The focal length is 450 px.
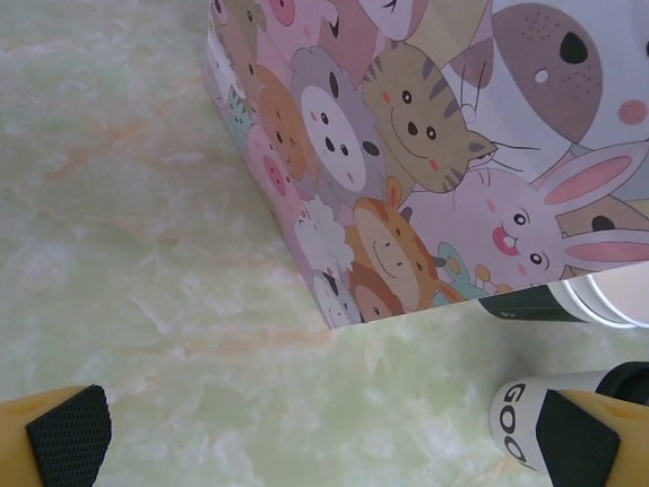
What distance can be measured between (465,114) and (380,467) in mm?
263

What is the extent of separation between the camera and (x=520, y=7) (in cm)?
10.1

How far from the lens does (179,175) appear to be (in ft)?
1.025

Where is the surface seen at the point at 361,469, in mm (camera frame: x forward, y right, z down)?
(303, 25, 155)

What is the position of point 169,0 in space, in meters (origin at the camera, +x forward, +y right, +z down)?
(0.342, -0.122, -0.190)

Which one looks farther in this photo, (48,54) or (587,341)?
(587,341)

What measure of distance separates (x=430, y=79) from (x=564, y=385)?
239 mm

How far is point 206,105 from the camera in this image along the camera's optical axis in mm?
331

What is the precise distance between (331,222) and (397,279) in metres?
0.053

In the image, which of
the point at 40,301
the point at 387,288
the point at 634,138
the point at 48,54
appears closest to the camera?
the point at 634,138

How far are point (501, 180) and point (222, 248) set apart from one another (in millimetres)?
220

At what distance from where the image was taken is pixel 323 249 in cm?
26.7

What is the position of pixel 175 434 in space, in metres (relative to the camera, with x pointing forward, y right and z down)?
(0.273, -0.093, 0.119)

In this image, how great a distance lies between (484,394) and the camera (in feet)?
1.133

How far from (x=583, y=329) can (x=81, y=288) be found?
0.399 metres

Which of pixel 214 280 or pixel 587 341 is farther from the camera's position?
pixel 587 341

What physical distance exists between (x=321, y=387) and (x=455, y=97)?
23.2cm

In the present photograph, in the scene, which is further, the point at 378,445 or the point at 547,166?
the point at 378,445

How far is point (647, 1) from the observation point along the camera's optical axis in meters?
0.081

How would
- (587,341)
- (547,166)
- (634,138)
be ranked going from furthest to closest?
(587,341), (547,166), (634,138)

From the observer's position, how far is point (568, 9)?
3.67 inches

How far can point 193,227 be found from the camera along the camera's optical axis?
12.08 inches

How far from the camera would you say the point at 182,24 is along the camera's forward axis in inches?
13.43
